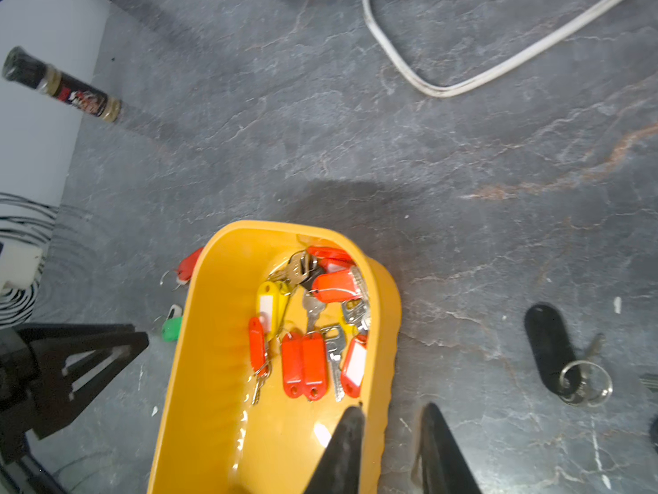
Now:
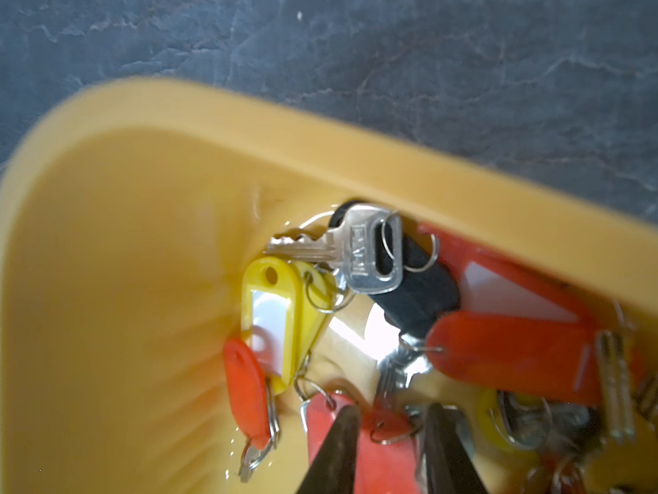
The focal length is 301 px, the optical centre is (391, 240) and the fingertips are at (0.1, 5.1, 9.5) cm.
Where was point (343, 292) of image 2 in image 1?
[293, 288]
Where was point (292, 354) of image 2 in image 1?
[275, 320]
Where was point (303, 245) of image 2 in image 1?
[279, 273]
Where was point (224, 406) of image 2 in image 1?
[247, 357]
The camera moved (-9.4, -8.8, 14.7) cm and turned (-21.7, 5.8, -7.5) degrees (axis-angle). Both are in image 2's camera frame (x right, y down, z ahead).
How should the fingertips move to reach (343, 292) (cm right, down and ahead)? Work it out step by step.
Same point in image 1: (293, 288)
Lens distortion: small
Corrected for the turn = (293, 288) rotated by (21.7, -5.8, 7.5) degrees = (257, 156)
Disparity in y = 156 - 292 = -136 px
Pixels from centre = 156 - 240 = -84 px
Depth = (focal length * move down - pixels from centre * move ahead) / disparity = (301 * (-8.8) - (-84) * 14.7) / (-136) = (-2648.8 - (-1234.8)) / (-136) = -1414 / (-136) = 10.4 cm
Right of the camera = (x - centre x) * depth / focal length = (343 - 391) * 10.4 / 301 = -1.7 cm
Down from the camera = (y - centre y) * depth / focal length = (292 - 240) * 10.4 / 301 = 1.8 cm
Offset = (right, down, depth) - fingertips = (-1.7, 1.8, 10.4) - (0.1, 5.1, 9.5) = (-1.8, -3.3, 0.9) cm
Is that point where the fingertips would close? no
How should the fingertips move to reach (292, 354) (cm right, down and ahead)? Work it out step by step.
Same point in image 1: (275, 320)
Lens distortion: small
Corrected for the turn = (275, 320) rotated by (21.7, -5.8, 7.5) degrees = (239, 187)
Disparity in y = 187 - 354 = -167 px
Pixels from centre = 187 - 240 = -53 px
Depth = (focal length * move down - pixels from centre * move ahead) / disparity = (301 * (-8.8) - (-53) * 14.7) / (-167) = (-2648.8 - (-779.1)) / (-167) = -1869.7 / (-167) = 11.2 cm
Right of the camera ≈ -3.7 cm
Down from the camera ≈ 4.0 cm
Offset = (right, down, depth) - fingertips = (-3.7, 4.0, 11.2) - (0.1, 5.1, 9.5) = (-3.8, -1.1, 1.7) cm
Is that point where the fingertips would close? no
